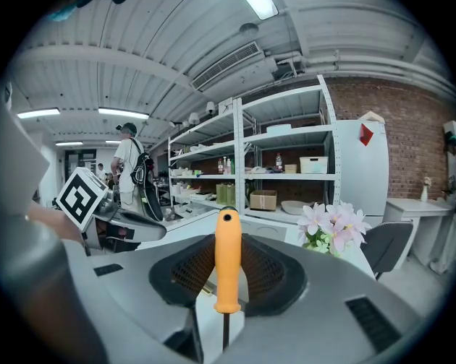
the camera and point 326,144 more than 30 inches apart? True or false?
True.

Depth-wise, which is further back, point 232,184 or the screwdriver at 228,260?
point 232,184

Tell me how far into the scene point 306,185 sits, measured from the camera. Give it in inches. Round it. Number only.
53

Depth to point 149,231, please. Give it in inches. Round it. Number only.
6

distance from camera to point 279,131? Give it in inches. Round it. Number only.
37

